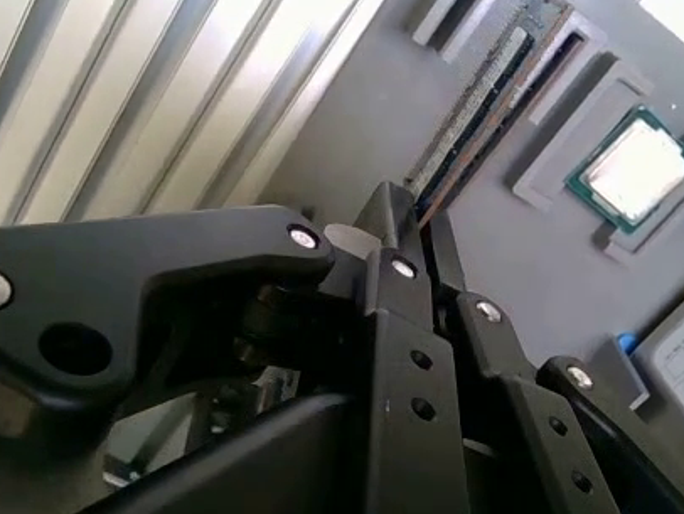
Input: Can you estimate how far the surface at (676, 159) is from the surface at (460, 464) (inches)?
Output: Just about 7.8 inches.
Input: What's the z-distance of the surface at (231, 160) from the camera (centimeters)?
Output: I'd estimate 25.3 centimeters.
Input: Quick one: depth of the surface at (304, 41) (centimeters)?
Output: About 23.1 centimeters.
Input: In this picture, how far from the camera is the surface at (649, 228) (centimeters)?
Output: Approximately 25.1 centimeters.
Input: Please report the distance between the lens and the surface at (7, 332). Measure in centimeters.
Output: Looks like 6.5 centimeters.
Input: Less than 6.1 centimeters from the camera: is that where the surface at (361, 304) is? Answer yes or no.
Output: no
